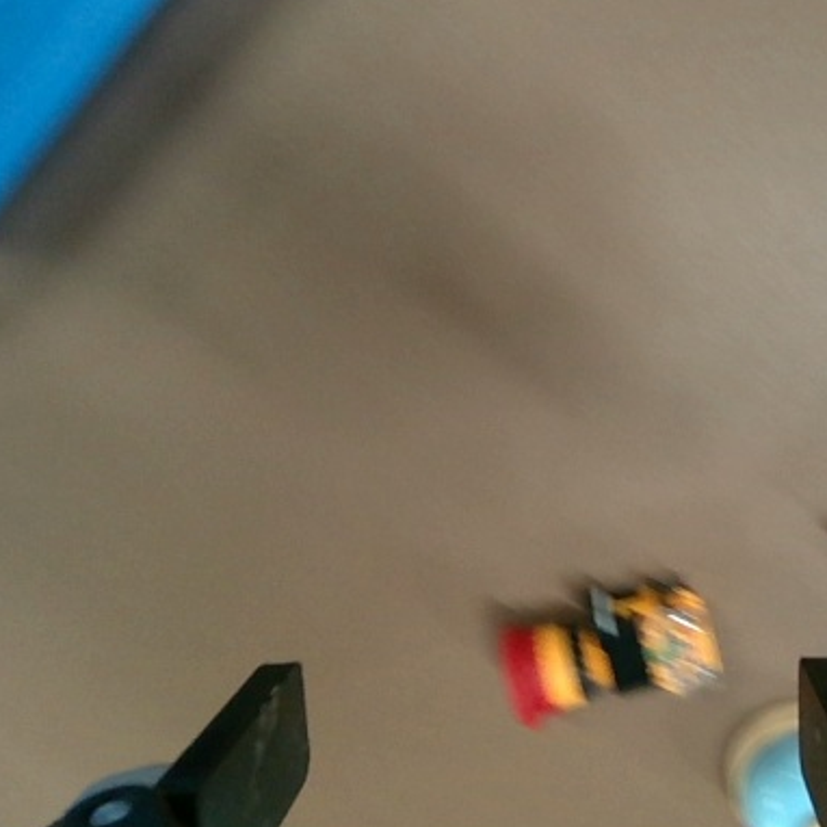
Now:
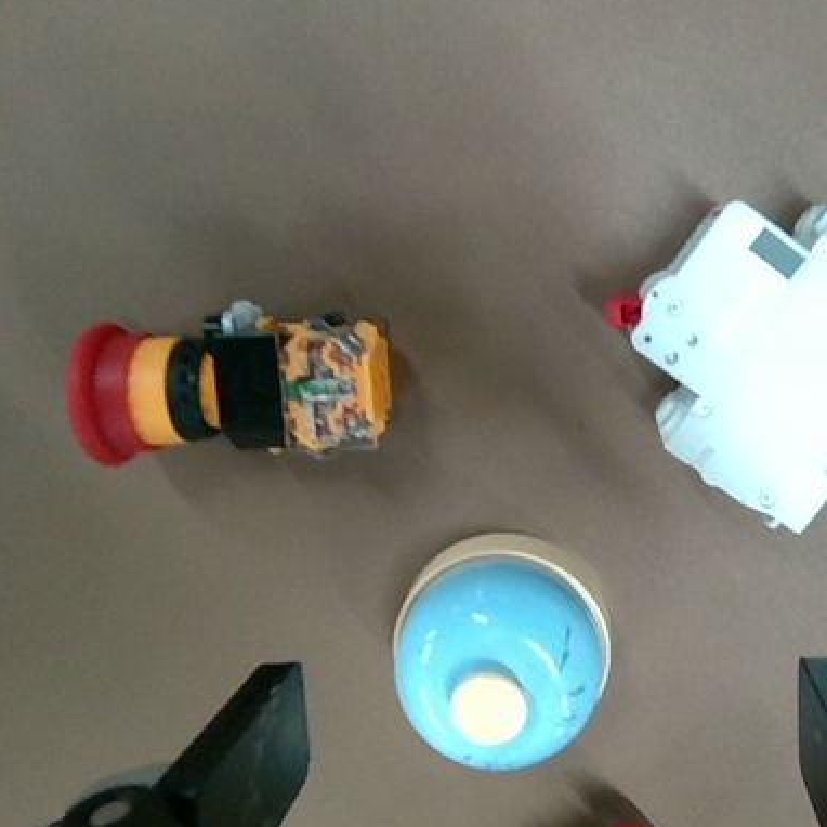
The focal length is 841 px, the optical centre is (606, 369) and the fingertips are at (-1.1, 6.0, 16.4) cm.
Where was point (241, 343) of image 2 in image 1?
[613, 632]
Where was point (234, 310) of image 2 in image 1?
[596, 602]
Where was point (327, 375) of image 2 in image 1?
[676, 643]
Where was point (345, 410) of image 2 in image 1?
[697, 665]
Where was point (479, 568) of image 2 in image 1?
[793, 739]
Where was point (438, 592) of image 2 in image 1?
[767, 759]
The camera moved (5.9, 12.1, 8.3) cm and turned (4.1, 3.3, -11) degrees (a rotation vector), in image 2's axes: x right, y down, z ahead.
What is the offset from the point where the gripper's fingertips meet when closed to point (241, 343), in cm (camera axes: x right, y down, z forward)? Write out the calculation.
Match in image 1: (613, 632)
Lens distortion: small
Corrected for the turn = (613, 632) rotated by (-4.1, -3.3, 11) degrees = (507, 692)
Shift in y = 692 − 343 = 349 px
Pixels from centre = 692 − 369 = 323 px
Depth = (focal length × move down − pixels from centre × move ahead) / shift = (841 × 12.1 − 323 × 8.3) / 349 = (10176.1 − 2680.9) / 349 = 7495.2 / 349 = 21.5 cm
Right of the camera = (x − centre x) × depth / focal length = (241 − 606) × 21.5 / 841 = -9.3 cm
Down from the camera = (y − centre y) × depth / focal length = (343 − 369) × 21.5 / 841 = -0.7 cm
Offset = (right, down, depth) − fingertips = (-9.3, -0.7, 21.5) − (-1.1, 6.0, 16.4) = (-8.2, -6.7, 5.1) cm
Would the fingertips close on that exact spot? no
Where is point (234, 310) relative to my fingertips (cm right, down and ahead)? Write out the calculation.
Match in image 1: (596, 602)
Lens distortion: small
Corrected for the turn = (596, 602) rotated by (-4.1, -3.3, 11) degrees = (496, 658)
Shift in y = 658 − 310 = 348 px
Pixels from centre = 658 − 369 = 289 px
Depth = (focal length × move down − pixels from centre × move ahead) / shift = (841 × 12.1 − 289 × 8.3) / 348 = (10176.1 − 2398.7) / 348 = 7777.4 / 348 = 22.3 cm
Right of the camera = (x − centre x) × depth / focal length = (234 − 606) × 22.3 / 841 = -9.9 cm
Down from the camera = (y − centre y) × depth / focal length = (310 − 369) × 22.3 / 841 = -1.6 cm
Offset = (right, down, depth) − fingertips = (-9.9, -1.6, 22.3) − (-1.1, 6.0, 16.4) = (-8.8, -7.6, 5.9) cm
Would the fingertips close on that exact spot? no
